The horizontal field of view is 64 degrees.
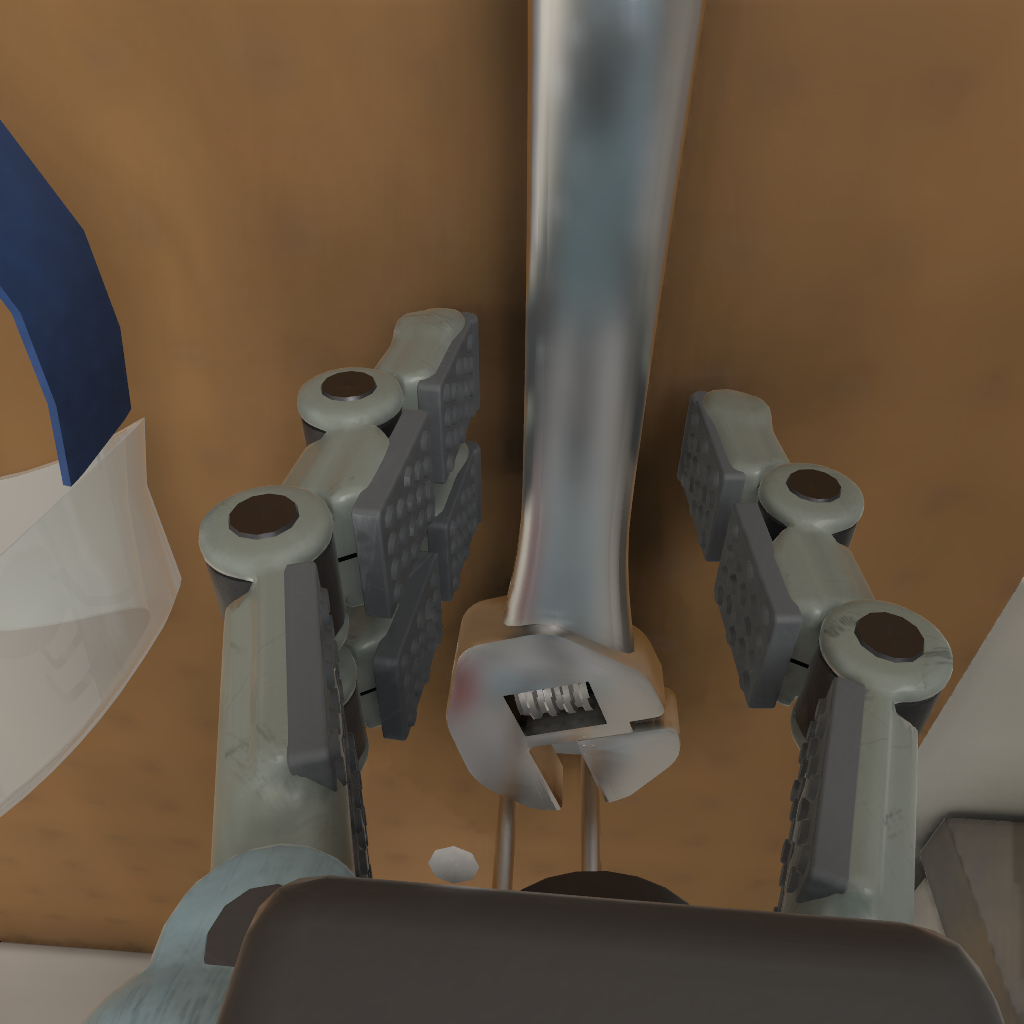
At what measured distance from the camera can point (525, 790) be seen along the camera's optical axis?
0.207 m

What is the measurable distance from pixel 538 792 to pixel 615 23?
0.168m

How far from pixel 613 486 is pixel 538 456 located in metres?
0.015

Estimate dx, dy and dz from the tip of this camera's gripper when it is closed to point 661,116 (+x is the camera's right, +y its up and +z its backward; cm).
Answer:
(0.8, 4.2, 3.7)

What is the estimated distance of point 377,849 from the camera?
28.9 centimetres

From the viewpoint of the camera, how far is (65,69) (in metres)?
0.126

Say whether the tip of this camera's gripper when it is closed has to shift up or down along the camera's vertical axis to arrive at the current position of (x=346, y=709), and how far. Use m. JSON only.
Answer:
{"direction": "down", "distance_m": 0.037}

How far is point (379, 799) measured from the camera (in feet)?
0.873

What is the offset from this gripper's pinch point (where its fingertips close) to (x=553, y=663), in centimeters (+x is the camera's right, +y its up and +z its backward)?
(-0.3, -4.3, -3.0)

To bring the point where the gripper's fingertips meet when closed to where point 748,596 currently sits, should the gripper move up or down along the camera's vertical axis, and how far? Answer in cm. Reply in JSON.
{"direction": "down", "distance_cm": 2.2}

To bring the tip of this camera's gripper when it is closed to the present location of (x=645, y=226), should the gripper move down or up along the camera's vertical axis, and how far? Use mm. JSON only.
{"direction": "up", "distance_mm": 30}

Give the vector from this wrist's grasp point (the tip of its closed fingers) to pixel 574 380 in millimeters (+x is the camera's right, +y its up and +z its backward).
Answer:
(-2, 11, 11)

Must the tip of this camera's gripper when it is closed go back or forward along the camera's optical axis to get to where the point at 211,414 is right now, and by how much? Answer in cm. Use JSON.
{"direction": "forward", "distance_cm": 2.3}

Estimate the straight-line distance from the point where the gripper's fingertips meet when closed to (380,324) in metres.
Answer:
0.044

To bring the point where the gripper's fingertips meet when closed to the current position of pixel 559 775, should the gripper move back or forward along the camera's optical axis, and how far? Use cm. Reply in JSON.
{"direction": "forward", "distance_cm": 7.1}

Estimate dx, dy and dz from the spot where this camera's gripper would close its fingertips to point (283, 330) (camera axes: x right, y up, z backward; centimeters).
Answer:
(-5.5, 2.3, -0.9)

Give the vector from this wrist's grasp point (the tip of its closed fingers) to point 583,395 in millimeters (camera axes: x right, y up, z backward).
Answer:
(0, 9, 9)

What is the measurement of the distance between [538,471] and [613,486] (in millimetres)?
14

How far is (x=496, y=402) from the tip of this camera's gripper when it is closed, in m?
0.025

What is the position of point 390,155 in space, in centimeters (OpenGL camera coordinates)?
(-1.9, 5.7, -13.1)
